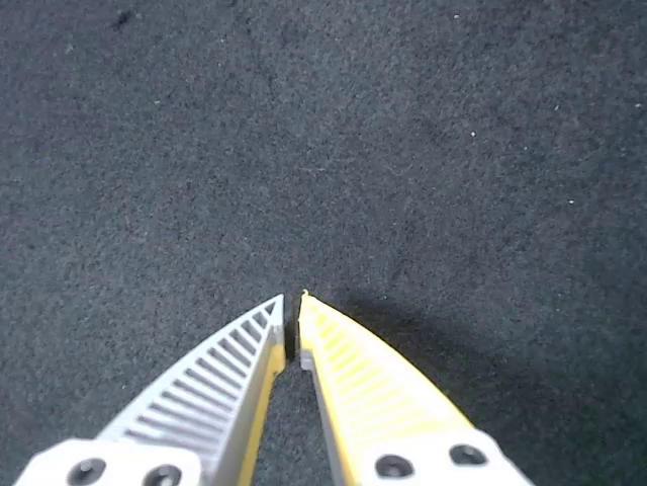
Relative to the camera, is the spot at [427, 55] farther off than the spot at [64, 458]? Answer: Yes.
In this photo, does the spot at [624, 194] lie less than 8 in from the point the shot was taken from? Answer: Yes.
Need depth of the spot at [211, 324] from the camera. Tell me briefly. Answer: About 5.8 in from the camera.
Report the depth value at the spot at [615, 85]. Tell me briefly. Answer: About 5.4 in.
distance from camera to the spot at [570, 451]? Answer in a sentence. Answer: The spot at [570, 451] sits about 5.0 in away.
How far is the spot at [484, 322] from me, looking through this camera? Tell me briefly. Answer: 5.3 in.
